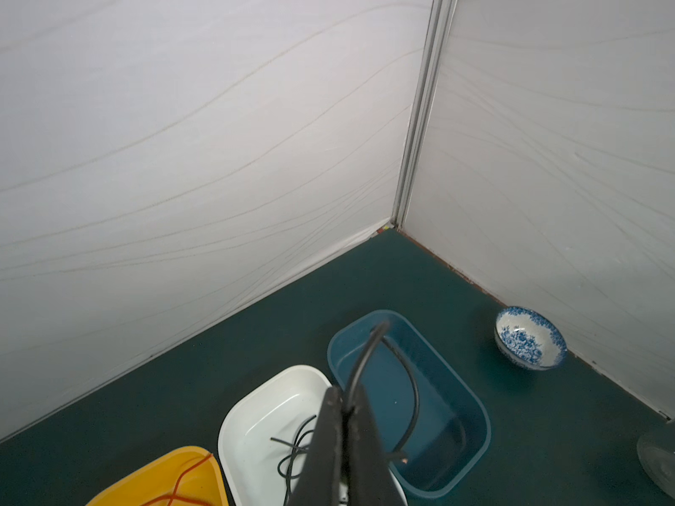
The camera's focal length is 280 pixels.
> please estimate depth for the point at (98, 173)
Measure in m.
0.337 meters
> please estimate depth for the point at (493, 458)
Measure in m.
0.430 meters
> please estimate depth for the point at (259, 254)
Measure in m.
0.579 meters
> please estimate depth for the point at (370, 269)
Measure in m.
0.698 meters
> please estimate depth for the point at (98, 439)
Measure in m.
0.432 meters
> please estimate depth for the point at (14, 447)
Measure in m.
0.421 meters
